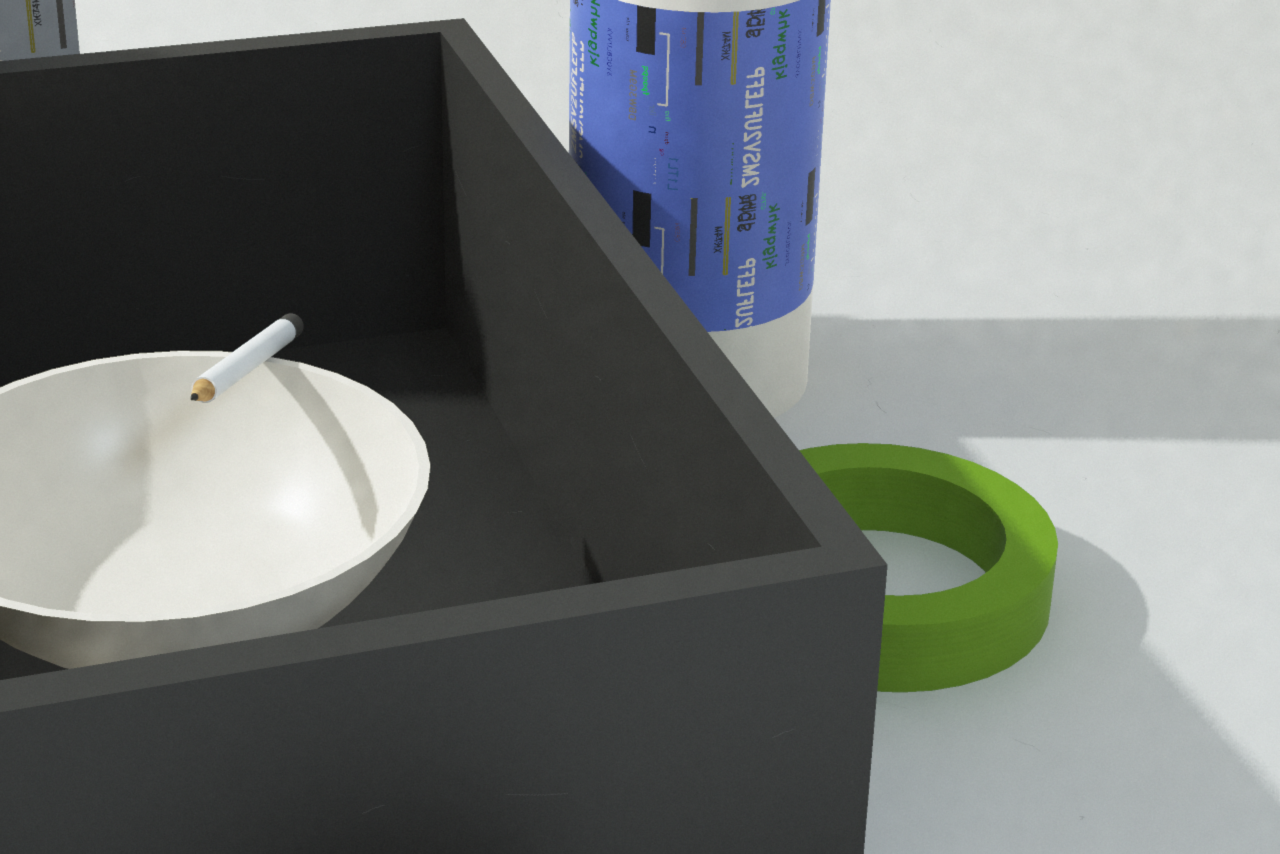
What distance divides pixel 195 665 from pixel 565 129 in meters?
0.61

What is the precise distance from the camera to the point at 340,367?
90.1cm

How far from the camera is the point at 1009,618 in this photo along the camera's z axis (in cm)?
73.8

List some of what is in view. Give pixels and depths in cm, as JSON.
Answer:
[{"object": "pen", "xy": [246, 359], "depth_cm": 70.0}]

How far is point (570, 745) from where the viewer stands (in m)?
0.57

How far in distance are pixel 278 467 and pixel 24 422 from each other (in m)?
0.07

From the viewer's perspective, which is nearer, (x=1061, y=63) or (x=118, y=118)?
(x=118, y=118)

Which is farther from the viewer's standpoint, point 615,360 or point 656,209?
point 656,209

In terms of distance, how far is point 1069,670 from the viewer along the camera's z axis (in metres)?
0.75

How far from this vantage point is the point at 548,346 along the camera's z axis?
0.79m

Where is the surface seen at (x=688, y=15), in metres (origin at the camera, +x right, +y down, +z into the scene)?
(0.016, -0.132, 0.795)

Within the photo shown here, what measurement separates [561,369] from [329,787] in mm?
253

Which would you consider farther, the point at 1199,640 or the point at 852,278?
the point at 852,278

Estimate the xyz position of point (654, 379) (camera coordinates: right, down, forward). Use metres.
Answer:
(0.004, -0.013, 0.687)

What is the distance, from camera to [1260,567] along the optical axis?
80.1cm

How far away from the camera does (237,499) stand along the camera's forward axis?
72.1cm

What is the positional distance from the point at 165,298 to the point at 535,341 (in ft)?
0.52

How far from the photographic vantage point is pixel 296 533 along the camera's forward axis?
2.326 feet
